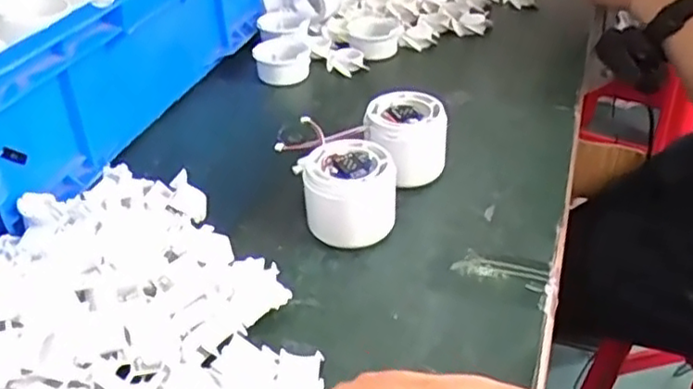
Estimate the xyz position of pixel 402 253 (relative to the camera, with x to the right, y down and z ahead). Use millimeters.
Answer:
(36, 37, 426)

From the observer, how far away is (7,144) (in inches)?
16.17

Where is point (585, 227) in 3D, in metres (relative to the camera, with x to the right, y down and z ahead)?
(0.273, 0.038, 0.766)

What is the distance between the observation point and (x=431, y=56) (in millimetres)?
683

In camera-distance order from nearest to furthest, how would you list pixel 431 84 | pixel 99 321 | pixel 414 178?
1. pixel 99 321
2. pixel 414 178
3. pixel 431 84

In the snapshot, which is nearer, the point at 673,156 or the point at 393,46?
the point at 393,46

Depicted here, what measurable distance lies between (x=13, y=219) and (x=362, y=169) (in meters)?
0.221

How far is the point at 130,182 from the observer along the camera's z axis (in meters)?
0.460

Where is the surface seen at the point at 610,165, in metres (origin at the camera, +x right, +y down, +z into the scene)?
(0.611, -0.068, 1.555)

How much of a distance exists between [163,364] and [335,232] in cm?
14.0

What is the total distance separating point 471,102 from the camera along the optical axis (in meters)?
0.597

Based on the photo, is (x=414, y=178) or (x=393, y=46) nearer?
(x=414, y=178)

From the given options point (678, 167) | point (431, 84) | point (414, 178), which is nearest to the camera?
point (414, 178)

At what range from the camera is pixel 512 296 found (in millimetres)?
396

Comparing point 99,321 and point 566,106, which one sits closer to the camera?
point 99,321

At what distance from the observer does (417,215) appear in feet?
1.532

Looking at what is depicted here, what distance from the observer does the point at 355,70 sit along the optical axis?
25.19 inches

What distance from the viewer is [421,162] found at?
0.478 metres

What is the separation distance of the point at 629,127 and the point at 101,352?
207.8cm

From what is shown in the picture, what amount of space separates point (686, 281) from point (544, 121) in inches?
10.85

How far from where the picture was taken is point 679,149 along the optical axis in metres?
0.889

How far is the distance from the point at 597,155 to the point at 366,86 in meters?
1.044

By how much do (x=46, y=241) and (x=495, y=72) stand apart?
0.442 meters
